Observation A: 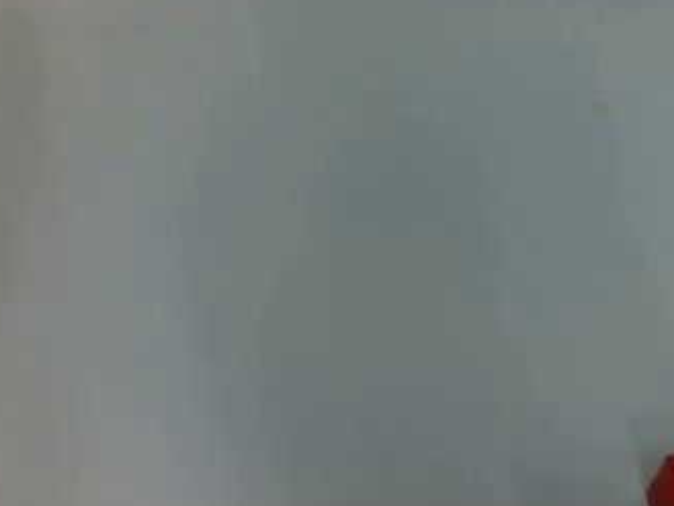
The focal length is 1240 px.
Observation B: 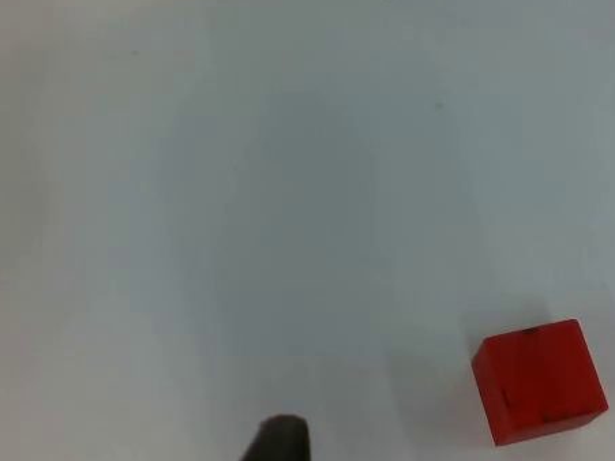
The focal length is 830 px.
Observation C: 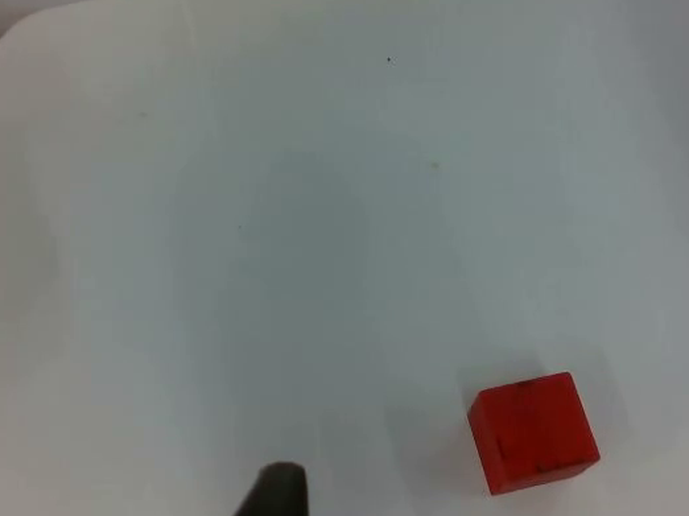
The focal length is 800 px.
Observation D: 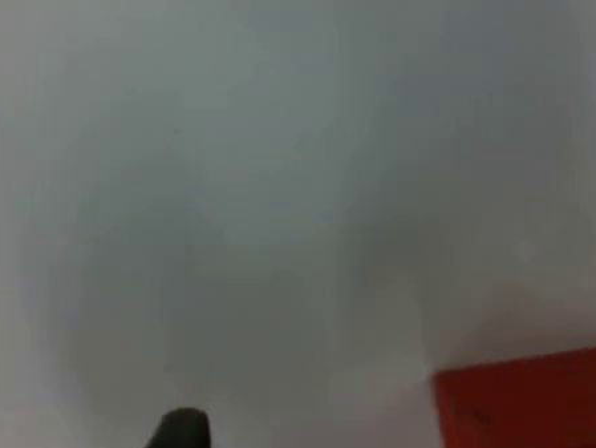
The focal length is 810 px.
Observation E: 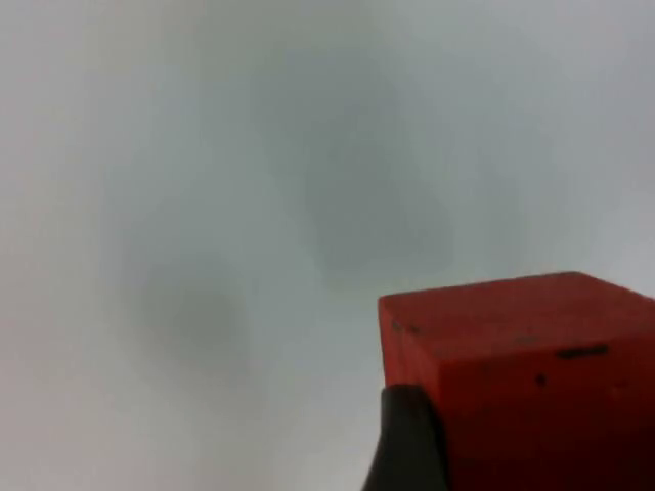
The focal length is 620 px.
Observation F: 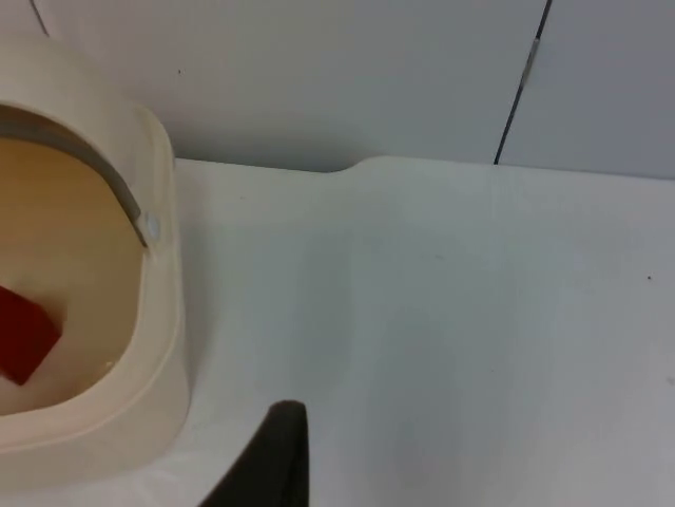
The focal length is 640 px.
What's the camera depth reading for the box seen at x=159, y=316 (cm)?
Around 37.5 cm.
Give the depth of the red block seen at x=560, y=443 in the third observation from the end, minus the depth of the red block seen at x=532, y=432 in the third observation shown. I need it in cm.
-29.1 cm.
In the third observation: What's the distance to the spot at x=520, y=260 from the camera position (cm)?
Around 50.9 cm.
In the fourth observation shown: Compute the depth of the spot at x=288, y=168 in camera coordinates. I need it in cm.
Around 16.1 cm.
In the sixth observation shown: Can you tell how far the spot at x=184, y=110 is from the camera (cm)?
Around 60.1 cm.
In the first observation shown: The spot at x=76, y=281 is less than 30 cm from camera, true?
No.
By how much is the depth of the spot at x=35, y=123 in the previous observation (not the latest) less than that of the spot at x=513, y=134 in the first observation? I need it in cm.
30.6 cm.
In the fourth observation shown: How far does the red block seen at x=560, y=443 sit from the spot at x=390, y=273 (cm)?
Around 5.2 cm.
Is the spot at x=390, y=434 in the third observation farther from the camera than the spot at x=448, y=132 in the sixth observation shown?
No.
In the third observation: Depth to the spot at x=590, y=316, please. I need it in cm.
Around 49.1 cm.
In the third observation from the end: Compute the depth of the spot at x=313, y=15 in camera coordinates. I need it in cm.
Around 16.1 cm.
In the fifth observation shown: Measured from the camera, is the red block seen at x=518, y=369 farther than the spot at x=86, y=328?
No.
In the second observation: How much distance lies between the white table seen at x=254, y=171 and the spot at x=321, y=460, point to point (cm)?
Around 18.2 cm.
